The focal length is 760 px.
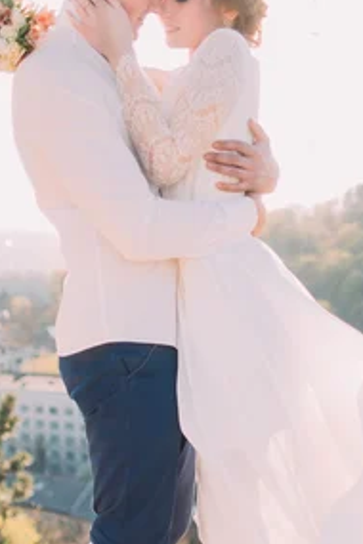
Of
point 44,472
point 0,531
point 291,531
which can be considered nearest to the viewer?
point 291,531

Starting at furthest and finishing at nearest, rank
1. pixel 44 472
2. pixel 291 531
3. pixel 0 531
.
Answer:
1. pixel 44 472
2. pixel 0 531
3. pixel 291 531

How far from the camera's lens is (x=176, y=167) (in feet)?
7.59

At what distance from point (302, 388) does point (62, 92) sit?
1.14 m

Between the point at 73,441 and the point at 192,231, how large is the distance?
4595 cm

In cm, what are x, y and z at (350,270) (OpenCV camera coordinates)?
(1152, -13, 5139)

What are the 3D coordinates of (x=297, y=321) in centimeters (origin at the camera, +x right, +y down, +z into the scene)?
(37, 16, 244)

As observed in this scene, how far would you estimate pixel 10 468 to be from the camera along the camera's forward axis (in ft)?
44.6

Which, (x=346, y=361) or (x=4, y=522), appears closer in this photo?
(x=346, y=361)

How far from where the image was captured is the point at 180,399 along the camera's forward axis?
2.34 meters

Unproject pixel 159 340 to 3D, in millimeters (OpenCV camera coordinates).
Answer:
(-66, 211, 2322)

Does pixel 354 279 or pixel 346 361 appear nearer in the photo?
pixel 346 361

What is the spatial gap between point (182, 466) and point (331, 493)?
1.64 feet

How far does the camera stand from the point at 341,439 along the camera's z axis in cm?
234

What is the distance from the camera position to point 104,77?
91.4 inches

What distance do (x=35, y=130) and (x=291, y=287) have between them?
0.94 metres

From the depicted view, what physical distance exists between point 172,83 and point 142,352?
0.84 meters

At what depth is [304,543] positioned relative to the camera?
225 centimetres

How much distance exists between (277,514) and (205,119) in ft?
4.02

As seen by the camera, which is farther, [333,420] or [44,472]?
[44,472]

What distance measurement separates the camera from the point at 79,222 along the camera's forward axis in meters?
2.35

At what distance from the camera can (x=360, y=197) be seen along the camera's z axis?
63.0m

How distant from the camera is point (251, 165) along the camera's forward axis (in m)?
2.46
